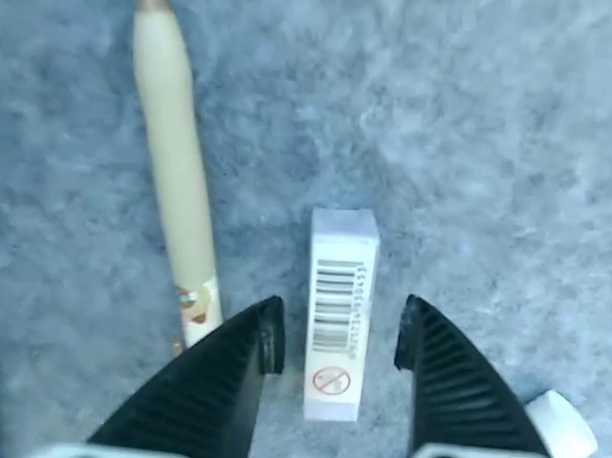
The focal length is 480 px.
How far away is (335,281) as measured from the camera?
4.46 inches

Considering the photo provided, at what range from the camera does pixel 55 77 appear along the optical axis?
0.108 metres

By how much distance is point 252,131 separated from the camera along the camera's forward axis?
0.113 meters

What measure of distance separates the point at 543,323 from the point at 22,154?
146mm

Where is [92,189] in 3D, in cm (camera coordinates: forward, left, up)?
(12.1, 5.3, 1.0)

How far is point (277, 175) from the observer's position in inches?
4.64

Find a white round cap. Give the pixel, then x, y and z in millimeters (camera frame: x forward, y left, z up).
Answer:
(560, 425), at (141, -75, -58)

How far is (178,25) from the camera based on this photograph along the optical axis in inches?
4.03

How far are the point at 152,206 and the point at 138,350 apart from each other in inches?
1.97

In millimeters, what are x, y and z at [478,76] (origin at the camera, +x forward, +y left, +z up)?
(105, -39, 34)

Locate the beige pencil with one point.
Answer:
(174, 178)

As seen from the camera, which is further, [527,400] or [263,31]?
[527,400]

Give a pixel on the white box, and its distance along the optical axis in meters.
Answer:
(344, 260), 0.110 meters

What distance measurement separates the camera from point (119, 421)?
0.274 feet

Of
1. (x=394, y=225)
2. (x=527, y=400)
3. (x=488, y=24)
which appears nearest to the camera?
(x=488, y=24)

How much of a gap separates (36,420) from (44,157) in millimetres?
96

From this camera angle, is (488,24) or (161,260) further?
(161,260)

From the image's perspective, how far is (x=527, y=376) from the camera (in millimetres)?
149

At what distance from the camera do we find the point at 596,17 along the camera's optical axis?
99 millimetres
